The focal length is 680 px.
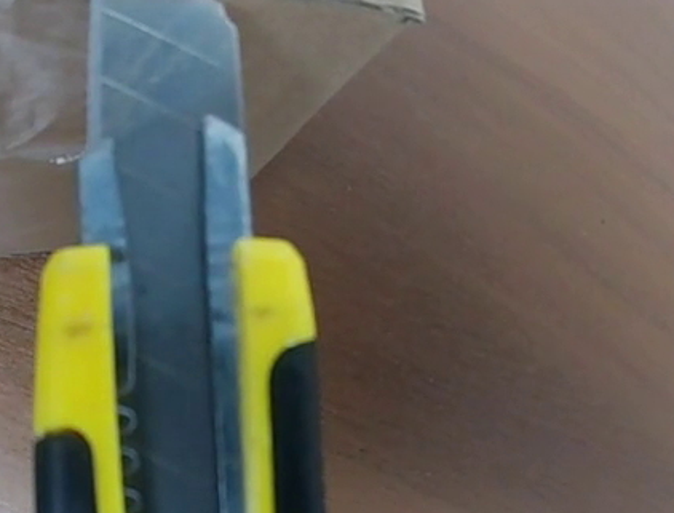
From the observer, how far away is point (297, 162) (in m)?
0.26

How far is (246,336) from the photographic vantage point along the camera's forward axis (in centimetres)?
6.5

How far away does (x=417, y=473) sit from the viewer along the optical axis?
0.824ft

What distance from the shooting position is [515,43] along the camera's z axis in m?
0.32

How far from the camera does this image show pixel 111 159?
6.9 centimetres

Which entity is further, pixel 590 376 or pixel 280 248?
pixel 590 376

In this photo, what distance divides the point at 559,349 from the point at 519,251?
4.7 centimetres

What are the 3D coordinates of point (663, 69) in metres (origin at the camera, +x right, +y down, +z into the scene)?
(0.214, -0.129, 0.377)

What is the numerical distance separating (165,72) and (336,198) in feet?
0.62

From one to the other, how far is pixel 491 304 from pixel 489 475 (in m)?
0.07

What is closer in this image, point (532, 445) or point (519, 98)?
point (532, 445)

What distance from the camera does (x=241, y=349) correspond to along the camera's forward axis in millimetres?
65

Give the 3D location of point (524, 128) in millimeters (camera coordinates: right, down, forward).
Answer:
(92, -64, 310)

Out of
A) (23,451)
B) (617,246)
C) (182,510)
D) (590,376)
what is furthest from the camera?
(617,246)

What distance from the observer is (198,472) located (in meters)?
0.06

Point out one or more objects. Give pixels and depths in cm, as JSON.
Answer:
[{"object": "yellow-and-black utility knife", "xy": [174, 494], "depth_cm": 6.3}]

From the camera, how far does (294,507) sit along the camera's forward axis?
0.06 meters

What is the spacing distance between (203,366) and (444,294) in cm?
21.3
